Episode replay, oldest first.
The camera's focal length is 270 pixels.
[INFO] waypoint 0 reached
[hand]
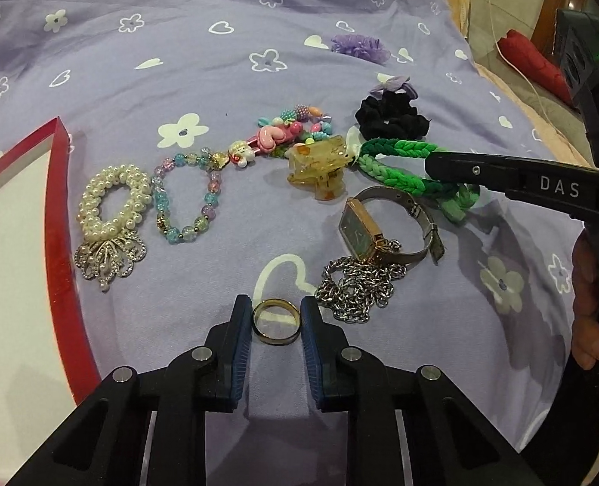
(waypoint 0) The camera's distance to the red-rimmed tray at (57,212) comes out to 11.7 centimetres.
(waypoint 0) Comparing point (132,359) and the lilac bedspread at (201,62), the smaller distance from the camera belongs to point (132,359).
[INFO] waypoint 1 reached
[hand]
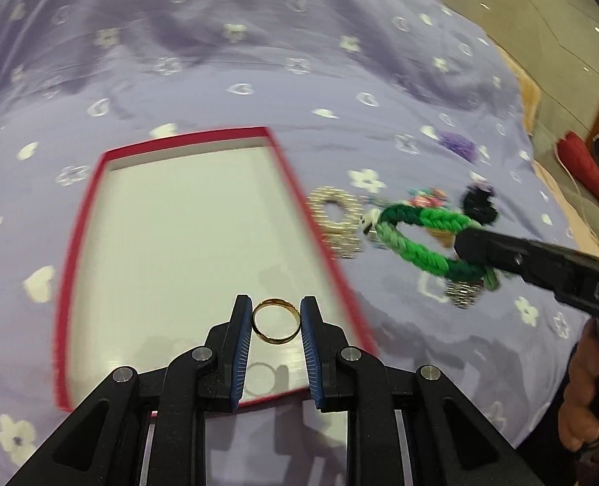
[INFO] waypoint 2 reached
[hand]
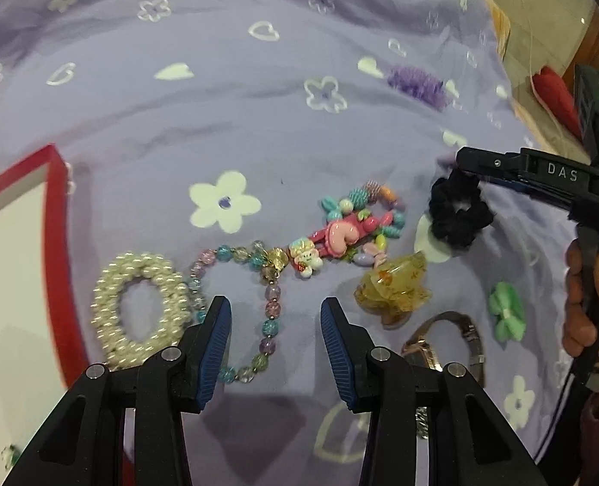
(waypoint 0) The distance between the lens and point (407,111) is 21.8 centimetres.
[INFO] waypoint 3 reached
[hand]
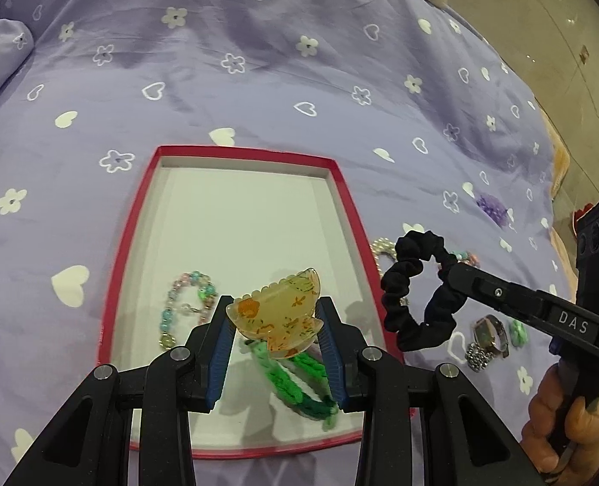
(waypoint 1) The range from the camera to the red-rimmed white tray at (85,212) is 19.4 centimetres.
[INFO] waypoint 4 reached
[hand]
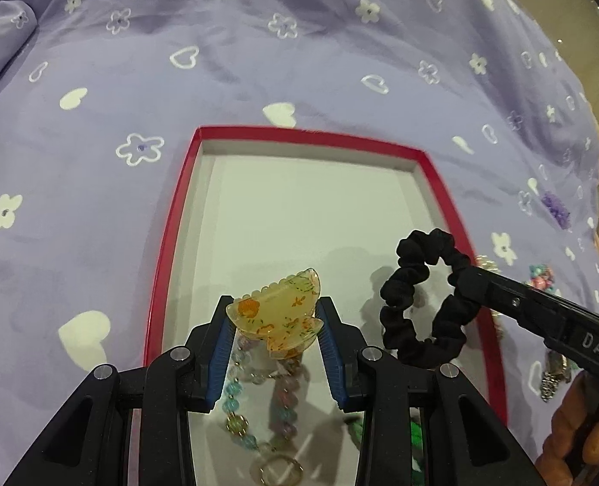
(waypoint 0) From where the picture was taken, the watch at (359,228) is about 14.2 centimetres away.
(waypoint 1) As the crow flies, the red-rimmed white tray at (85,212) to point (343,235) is 25.2 centimetres.
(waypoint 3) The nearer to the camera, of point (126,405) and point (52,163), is point (126,405).
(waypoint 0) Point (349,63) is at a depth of 27.2 centimetres.
